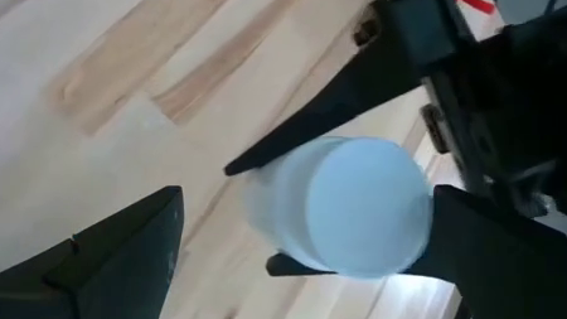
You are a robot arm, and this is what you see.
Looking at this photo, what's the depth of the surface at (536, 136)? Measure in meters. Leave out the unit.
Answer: 0.11
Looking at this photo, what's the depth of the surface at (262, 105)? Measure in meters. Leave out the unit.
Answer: 0.35
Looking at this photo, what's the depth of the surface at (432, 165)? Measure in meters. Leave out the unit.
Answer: 0.49
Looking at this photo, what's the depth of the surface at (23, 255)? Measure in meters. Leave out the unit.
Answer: 0.25
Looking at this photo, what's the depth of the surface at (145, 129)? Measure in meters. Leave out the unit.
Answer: 0.29
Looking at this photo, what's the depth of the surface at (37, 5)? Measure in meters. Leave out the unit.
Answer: 0.25
